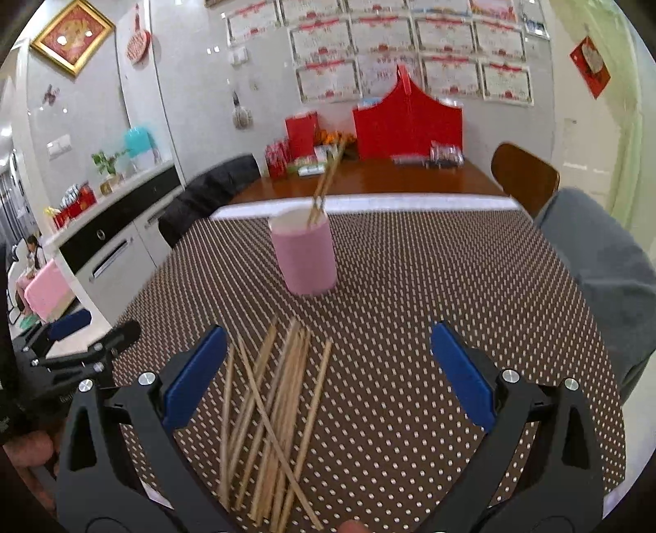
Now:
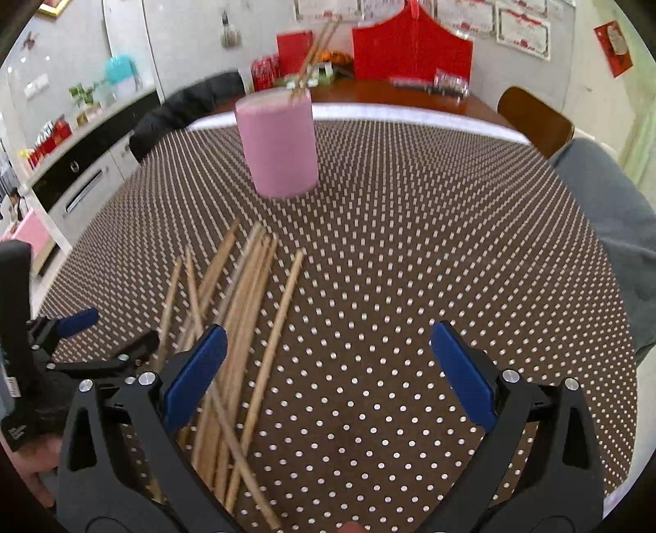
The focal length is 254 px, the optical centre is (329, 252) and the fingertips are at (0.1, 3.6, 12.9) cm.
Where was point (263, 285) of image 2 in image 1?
[303, 365]
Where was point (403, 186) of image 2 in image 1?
[410, 277]
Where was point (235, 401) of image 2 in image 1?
[289, 445]
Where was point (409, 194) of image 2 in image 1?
[416, 285]
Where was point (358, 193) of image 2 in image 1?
[369, 289]
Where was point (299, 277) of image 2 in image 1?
[329, 359]
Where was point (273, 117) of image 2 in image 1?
[300, 239]
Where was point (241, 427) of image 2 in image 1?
[294, 462]
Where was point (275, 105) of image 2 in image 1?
[301, 231]
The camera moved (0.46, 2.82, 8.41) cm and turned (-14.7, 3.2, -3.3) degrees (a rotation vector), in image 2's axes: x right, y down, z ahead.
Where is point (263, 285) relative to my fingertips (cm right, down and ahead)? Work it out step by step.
Same point in image 1: (303, 365)
Lens distortion: small
Without the rotation = (303, 365) rotated by (14.7, -3.2, 3.3) degrees = (287, 292)
Parallax in x = 287 - 263 = 24 px
Pixels from centre = 287 - 329 = -42 px
Depth = (focal length · move right - pixels from centre · move ahead) / parallax = (254 · 0.46 - (-42) · 8.41) / 24 = (116.84 - (-353.22)) / 24 = 470.06 / 24 = 19.6 cm
Right of the camera ≈ -5.3 cm
Down from the camera ≈ 2.6 cm
Offset = (right, down, depth) - fingertips = (-5.3, 2.6, 19.6) - (0.1, 3.6, 12.9) = (-5.4, -1.0, 6.7) cm
Between the fingers? no
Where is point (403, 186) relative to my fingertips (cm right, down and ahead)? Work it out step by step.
Same point in image 1: (410, 277)
Lens distortion: too large to triangulate
Depth by eye ≈ 28.1 cm
Right of the camera ≈ 8.6 cm
Down from the camera ≈ -7.7 cm
Offset = (right, down, depth) - fingertips = (8.6, -7.7, 28.1) - (0.1, 3.6, 12.9) = (8.5, -11.3, 15.2) cm
Between the fingers? no
